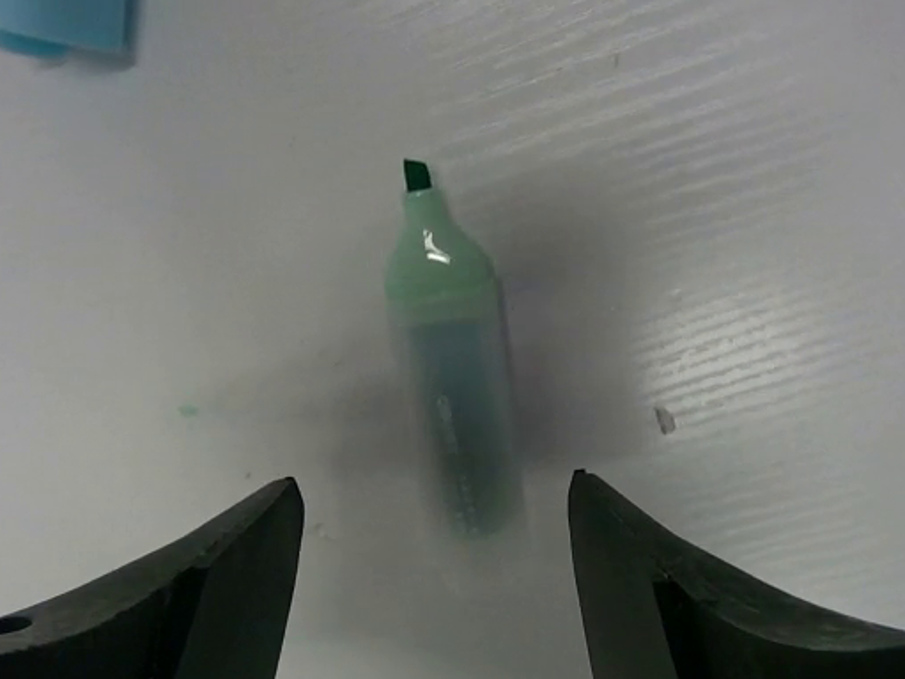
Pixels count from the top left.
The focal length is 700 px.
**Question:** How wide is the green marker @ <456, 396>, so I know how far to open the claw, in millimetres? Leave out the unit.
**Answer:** 25

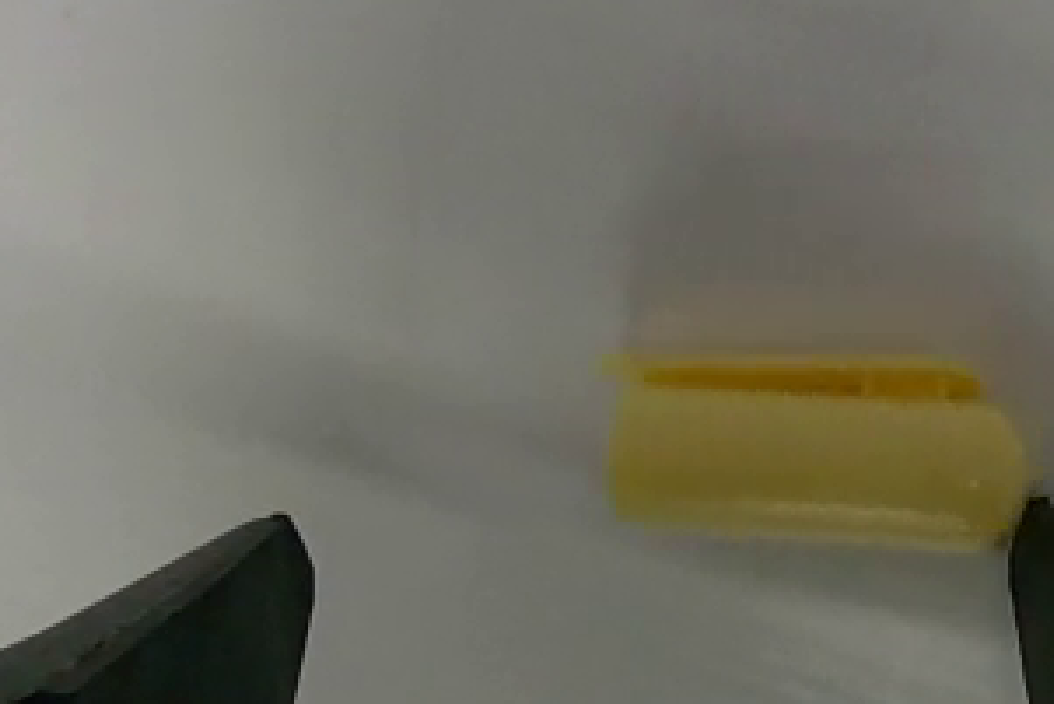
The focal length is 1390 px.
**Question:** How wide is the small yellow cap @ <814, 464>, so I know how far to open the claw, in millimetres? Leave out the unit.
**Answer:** 20

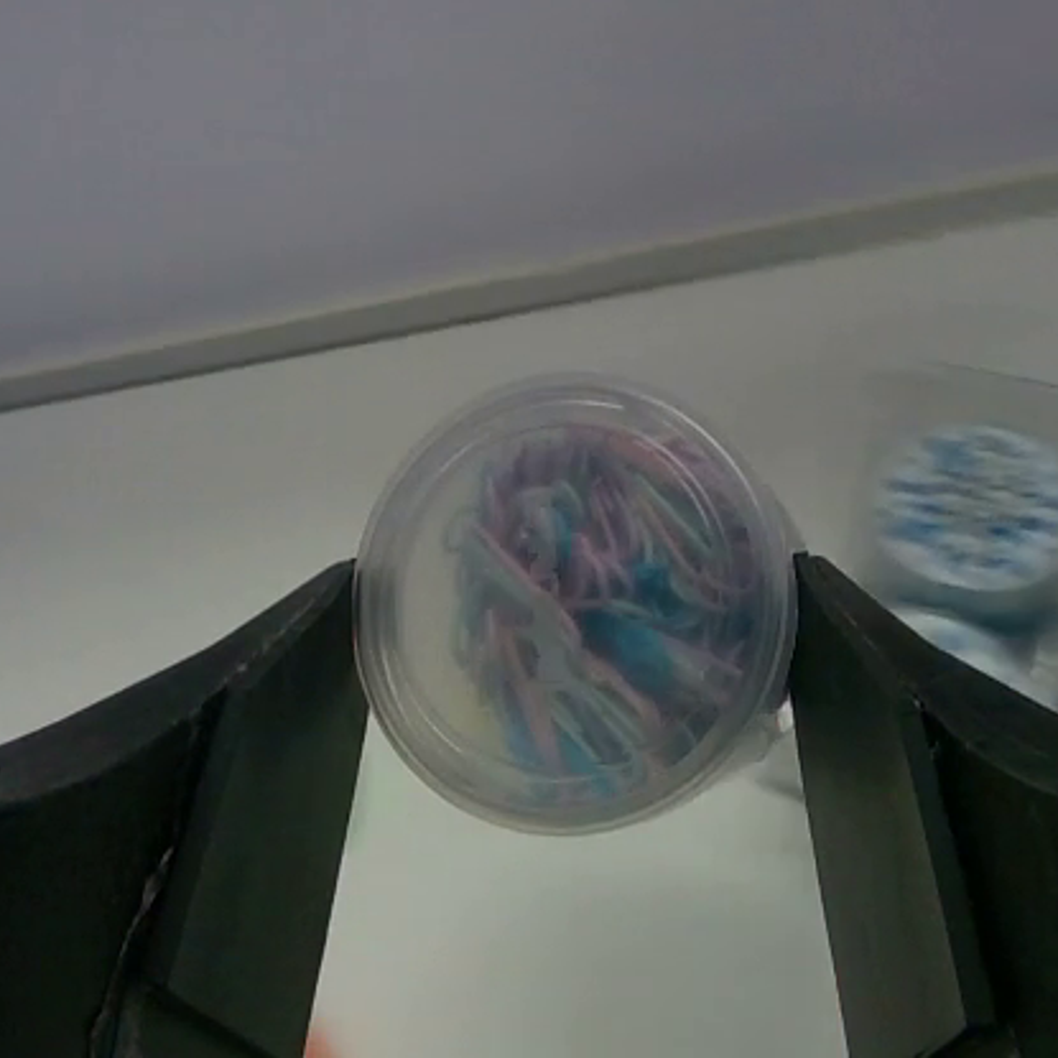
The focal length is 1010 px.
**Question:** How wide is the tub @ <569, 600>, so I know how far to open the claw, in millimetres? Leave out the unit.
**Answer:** 58

